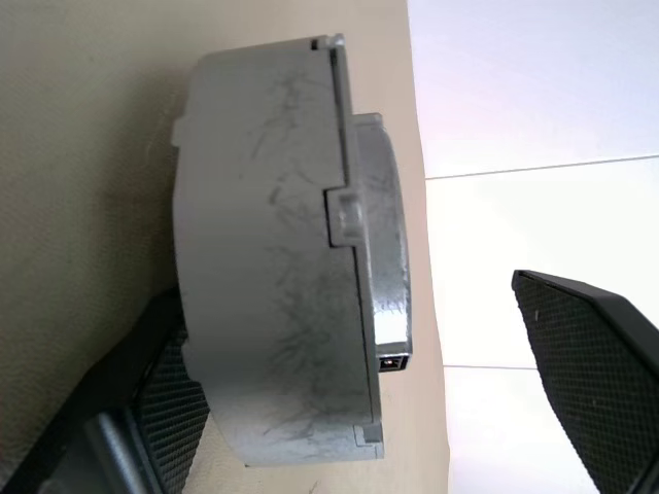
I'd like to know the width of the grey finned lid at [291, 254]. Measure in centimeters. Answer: 4.0 centimeters.
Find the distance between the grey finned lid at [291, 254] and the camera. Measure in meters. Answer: 0.062 meters.
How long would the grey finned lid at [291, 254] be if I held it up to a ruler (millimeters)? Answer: 82 millimeters.
